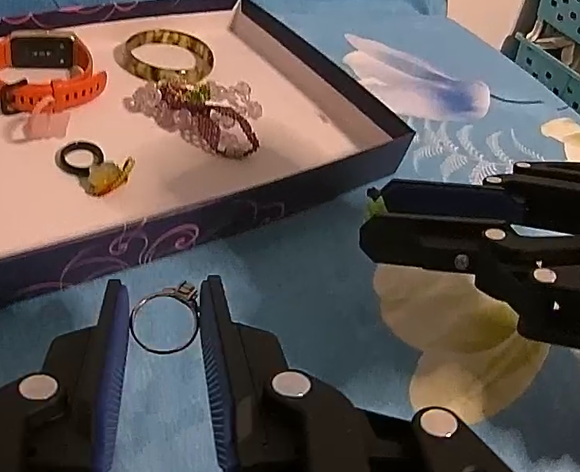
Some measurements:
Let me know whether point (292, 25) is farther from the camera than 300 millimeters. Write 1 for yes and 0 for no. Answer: 1
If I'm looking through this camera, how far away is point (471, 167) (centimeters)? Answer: 33.3 centimeters.
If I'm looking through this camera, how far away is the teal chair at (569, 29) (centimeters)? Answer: 83.2 centimeters.
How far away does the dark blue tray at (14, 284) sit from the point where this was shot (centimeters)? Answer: 15.5 centimeters.
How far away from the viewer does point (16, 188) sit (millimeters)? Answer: 199 millimeters.
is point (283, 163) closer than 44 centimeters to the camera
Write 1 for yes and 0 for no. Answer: 1
